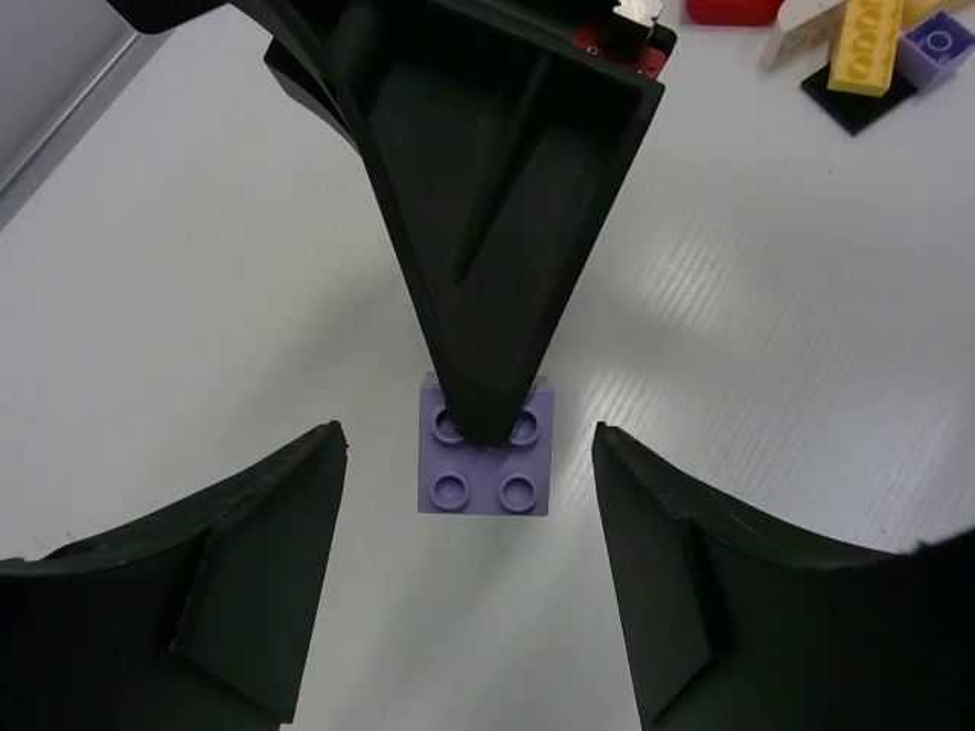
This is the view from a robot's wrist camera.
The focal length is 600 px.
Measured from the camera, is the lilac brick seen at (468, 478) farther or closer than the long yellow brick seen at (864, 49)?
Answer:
closer
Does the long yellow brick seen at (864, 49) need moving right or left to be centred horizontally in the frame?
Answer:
left
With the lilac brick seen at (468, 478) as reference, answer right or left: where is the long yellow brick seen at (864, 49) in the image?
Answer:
right
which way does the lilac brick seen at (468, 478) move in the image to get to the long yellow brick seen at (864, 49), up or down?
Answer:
up
